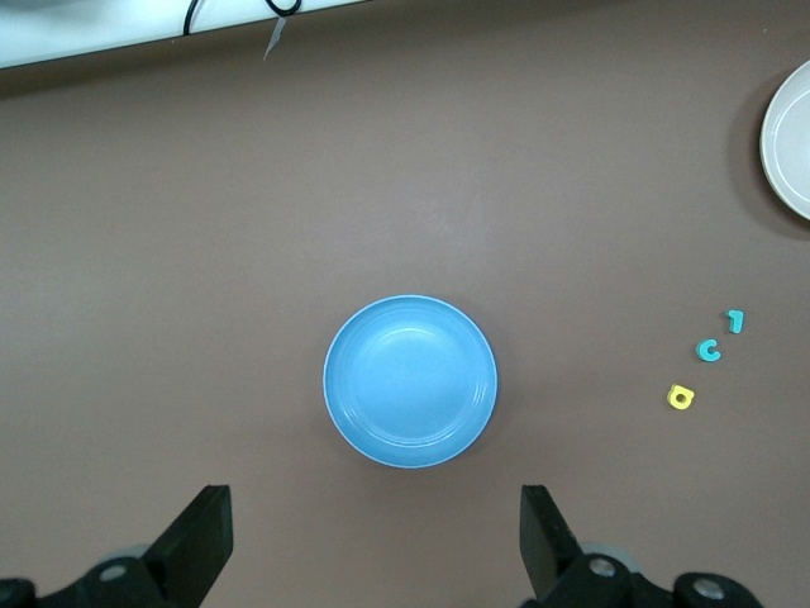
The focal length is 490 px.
**Question:** From the wrist camera view, how far is the blue plate at (409,370) from the fingertips in cm? A rough figure will do.
**Answer:** About 41 cm.

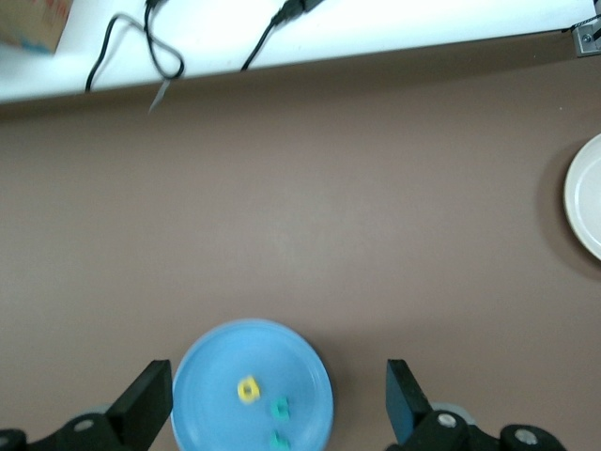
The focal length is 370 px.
**Question:** From the wrist camera view, how far is the blue plate at (216,417) from the fingertips in cm? A rough figure will do.
**Answer:** About 35 cm.

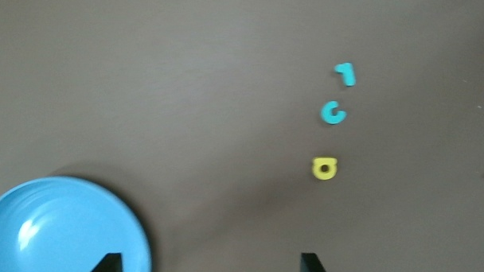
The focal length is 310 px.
**Question:** From the wrist camera view, how far is the blue plate at (51,227) from the fingertips in cm? A rough figure will do.
**Answer:** About 28 cm.

